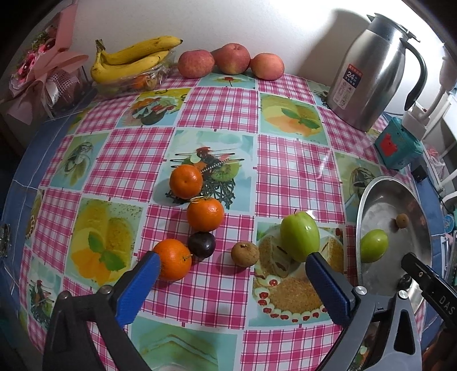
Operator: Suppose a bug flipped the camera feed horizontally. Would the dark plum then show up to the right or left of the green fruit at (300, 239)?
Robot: right
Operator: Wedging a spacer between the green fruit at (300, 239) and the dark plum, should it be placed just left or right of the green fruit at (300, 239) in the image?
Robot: left
